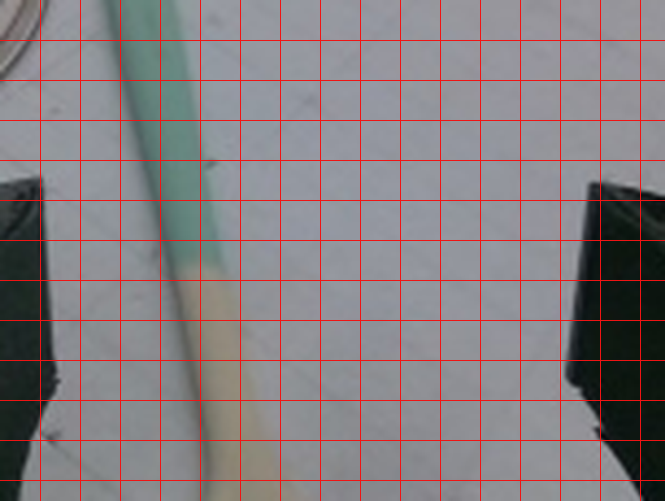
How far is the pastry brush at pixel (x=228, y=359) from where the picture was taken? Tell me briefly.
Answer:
17.1 centimeters or so.
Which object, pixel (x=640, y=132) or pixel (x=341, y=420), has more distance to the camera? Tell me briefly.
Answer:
It would be pixel (x=640, y=132).
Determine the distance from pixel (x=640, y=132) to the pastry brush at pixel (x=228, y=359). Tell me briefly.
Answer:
It's about 12.6 centimeters.
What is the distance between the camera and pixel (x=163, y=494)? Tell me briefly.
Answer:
It's roughly 15.5 centimeters from the lens.
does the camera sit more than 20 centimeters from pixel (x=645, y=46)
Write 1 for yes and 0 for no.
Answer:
1
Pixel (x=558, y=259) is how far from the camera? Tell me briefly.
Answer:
Roughly 20.8 centimeters from the viewpoint.
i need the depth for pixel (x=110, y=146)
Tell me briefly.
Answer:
The depth is 19.5 centimeters.
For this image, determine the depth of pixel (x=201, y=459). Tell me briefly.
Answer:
Close to 16.1 centimeters.
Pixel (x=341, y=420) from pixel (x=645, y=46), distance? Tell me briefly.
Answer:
About 14.8 centimeters apart.
